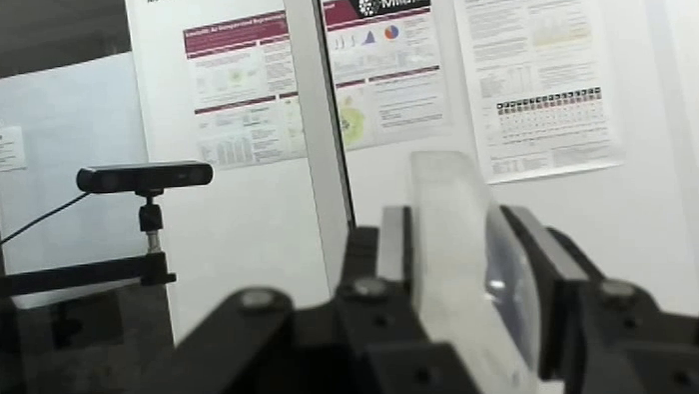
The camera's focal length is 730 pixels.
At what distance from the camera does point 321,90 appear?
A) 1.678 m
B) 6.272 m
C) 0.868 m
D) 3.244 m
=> A
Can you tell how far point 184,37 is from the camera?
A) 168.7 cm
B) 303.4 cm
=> B
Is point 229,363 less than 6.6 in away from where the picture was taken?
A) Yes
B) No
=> A
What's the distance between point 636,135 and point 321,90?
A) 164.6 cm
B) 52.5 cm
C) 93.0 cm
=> A
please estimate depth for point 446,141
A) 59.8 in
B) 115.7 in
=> B
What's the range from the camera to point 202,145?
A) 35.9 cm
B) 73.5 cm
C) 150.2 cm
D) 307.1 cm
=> D
